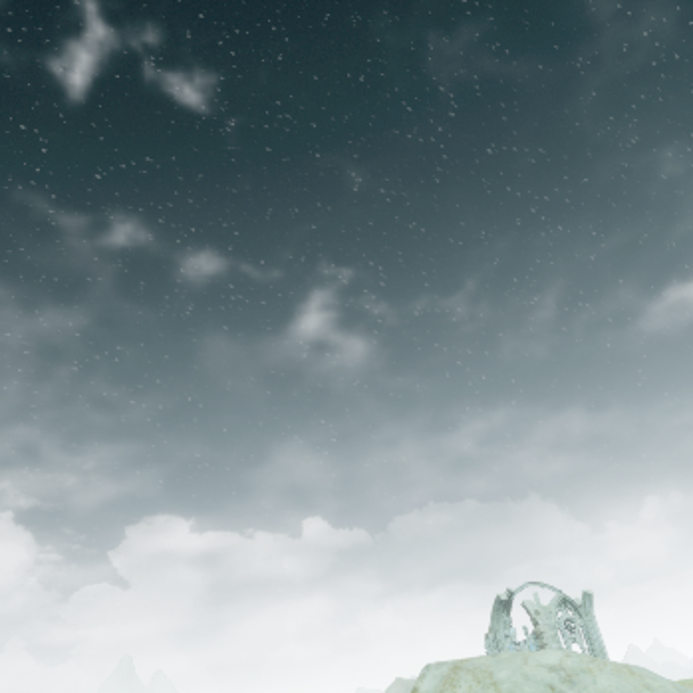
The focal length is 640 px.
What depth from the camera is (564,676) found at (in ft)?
75.6

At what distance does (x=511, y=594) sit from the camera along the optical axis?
173 feet

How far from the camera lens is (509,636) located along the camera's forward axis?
5247 centimetres

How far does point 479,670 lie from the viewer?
80.8 feet

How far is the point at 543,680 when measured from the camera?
2300cm

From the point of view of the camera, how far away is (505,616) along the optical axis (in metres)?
52.4

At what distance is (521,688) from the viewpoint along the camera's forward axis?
74.5 ft

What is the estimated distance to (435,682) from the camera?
25.1 meters
